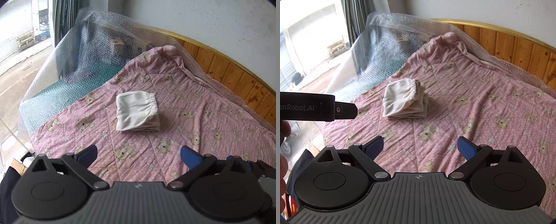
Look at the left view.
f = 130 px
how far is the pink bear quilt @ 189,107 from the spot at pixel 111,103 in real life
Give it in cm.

33.1 cm

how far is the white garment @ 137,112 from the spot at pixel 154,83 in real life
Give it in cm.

26.9 cm

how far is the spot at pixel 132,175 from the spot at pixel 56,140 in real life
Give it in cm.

26.2 cm

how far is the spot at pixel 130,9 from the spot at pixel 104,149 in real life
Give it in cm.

83.3 cm

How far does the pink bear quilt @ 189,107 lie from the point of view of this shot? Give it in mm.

532 mm

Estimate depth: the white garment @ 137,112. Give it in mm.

394 mm

